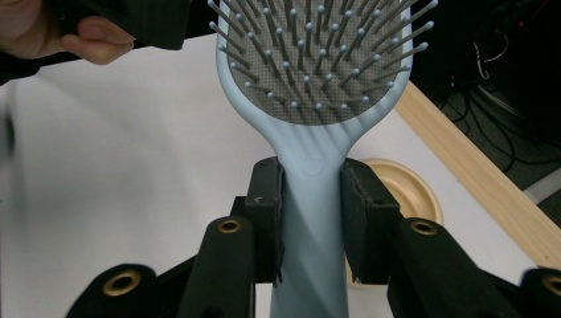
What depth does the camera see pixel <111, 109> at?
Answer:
38.3 cm.
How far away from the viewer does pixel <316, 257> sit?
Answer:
Its depth is about 8.7 cm.
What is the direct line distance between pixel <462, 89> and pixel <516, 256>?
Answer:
Approximately 140.5 cm.
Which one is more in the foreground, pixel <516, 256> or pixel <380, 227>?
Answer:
The nearer one is pixel <380, 227>.
